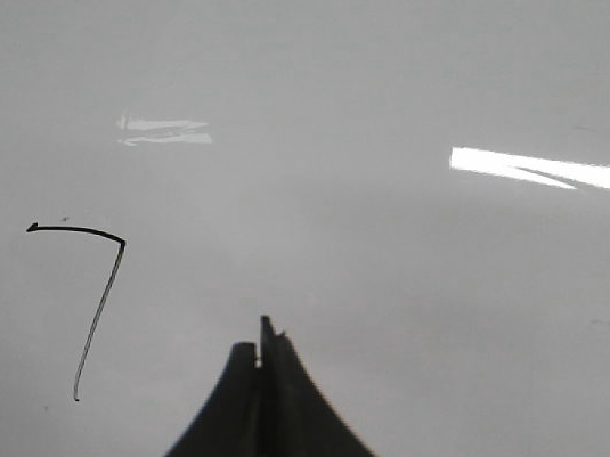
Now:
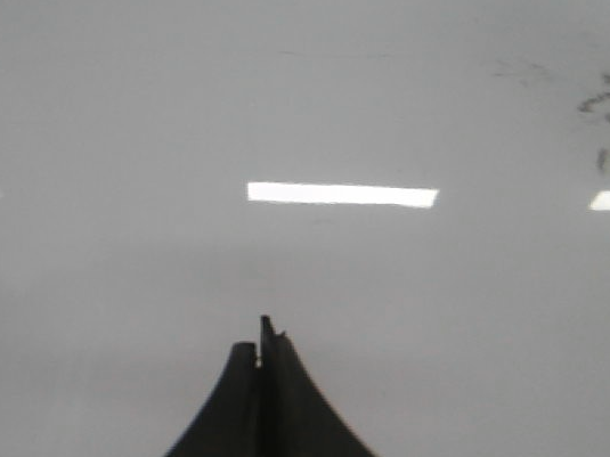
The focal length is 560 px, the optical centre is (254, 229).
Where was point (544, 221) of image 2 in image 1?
out of view
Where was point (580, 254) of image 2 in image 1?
out of view
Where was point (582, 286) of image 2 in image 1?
out of view
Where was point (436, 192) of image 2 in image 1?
out of view
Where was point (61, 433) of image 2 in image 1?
out of view
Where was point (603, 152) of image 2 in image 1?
out of view
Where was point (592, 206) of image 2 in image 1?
out of view
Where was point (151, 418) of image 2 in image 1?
out of view
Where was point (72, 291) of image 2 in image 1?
[321, 338]
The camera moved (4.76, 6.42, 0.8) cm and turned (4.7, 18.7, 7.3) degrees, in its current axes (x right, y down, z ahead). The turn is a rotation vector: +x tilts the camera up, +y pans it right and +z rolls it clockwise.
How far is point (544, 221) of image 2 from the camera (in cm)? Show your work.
In image 1: out of view, so can't triangulate
Depth ≈ 32.4 cm
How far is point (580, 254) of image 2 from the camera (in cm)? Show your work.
In image 1: out of view, so can't triangulate
Depth ≈ 32.2 cm
